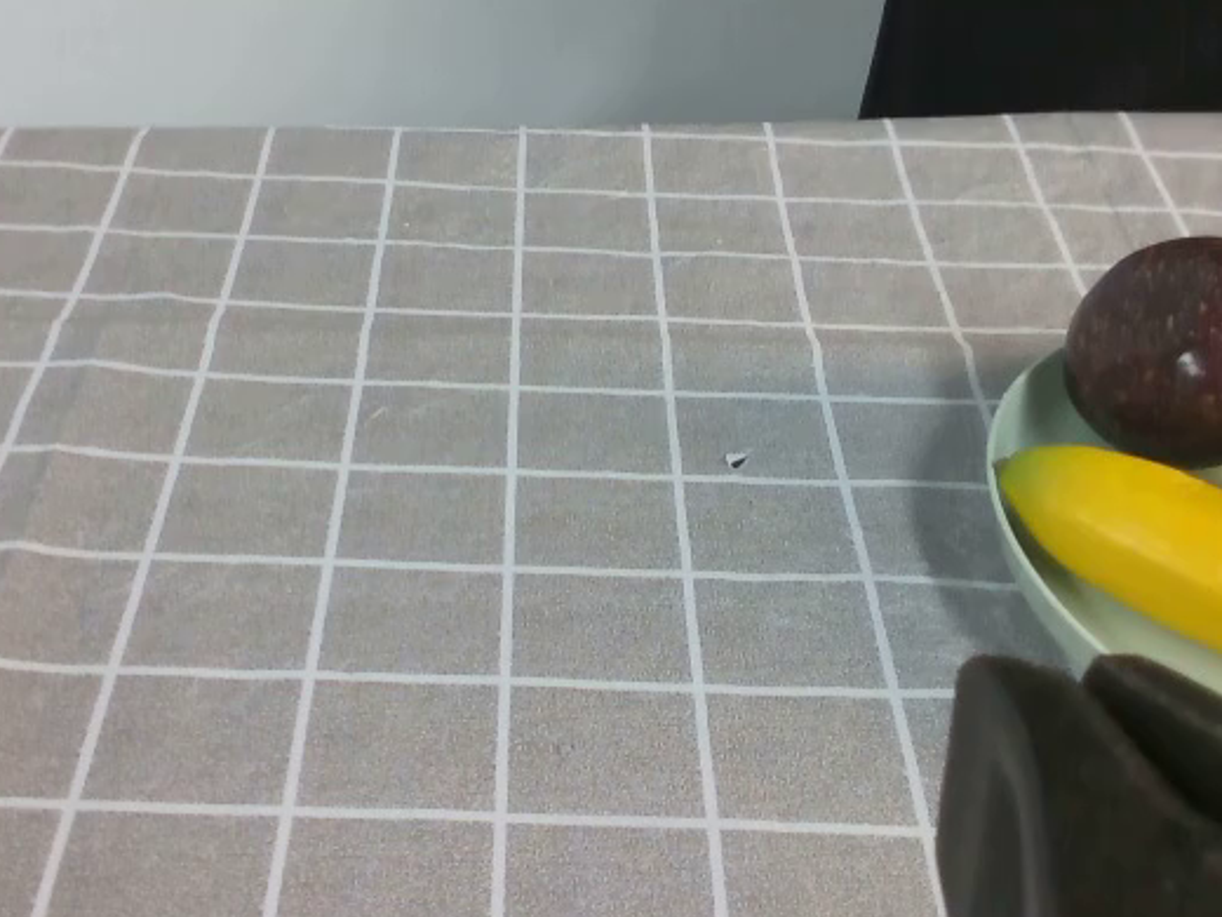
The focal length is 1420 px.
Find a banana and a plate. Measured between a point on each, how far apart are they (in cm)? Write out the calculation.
Banana: pixel (1166, 541), depth ≈ 36.0 cm
Plate: pixel (1086, 619), depth ≈ 37.9 cm
Offset in the image plane ≈ 2.5 cm
Depth offset = 37.9 - 36.0 = 1.9 cm
Total distance = √(offset in the image plane² + depth offset²) = √(2.5² + 1.9²) = 3.1 cm
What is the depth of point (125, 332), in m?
0.47
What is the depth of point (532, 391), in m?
0.45
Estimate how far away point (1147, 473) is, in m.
0.37
